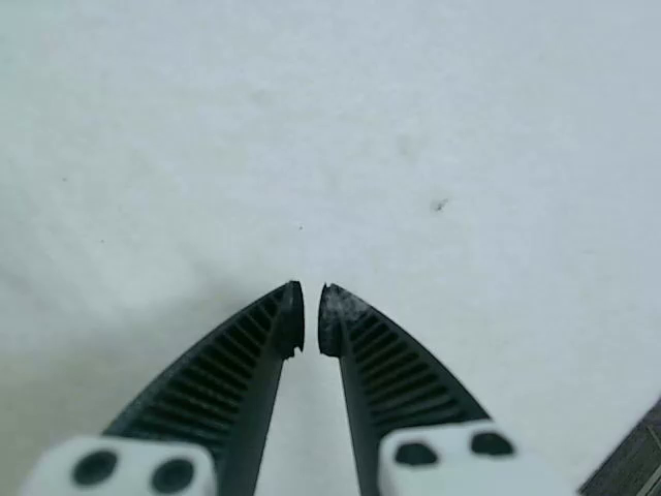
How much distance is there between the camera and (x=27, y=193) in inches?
5.66

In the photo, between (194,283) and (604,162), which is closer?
(194,283)

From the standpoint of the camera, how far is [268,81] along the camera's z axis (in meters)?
0.169

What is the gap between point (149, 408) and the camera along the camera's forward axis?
88mm

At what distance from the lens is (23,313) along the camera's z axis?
141 millimetres

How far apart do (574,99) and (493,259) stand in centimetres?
8.2

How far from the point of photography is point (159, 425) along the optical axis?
0.084 meters

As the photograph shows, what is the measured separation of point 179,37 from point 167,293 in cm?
8.8

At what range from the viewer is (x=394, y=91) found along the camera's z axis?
184 mm

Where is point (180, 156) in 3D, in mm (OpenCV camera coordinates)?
(-54, -31, 158)

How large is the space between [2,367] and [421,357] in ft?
0.408

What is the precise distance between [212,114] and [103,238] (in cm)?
5.5

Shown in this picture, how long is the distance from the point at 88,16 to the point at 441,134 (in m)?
0.132

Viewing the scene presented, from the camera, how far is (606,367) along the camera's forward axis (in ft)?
0.665

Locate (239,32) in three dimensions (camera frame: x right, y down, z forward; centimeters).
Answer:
(-3.6, -7.7, 16.7)

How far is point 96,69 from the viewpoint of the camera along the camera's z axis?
15.3 centimetres

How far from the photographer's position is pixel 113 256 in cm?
14.9

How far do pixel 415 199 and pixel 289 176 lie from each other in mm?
50

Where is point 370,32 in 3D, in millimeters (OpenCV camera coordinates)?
(12, -84, 183)
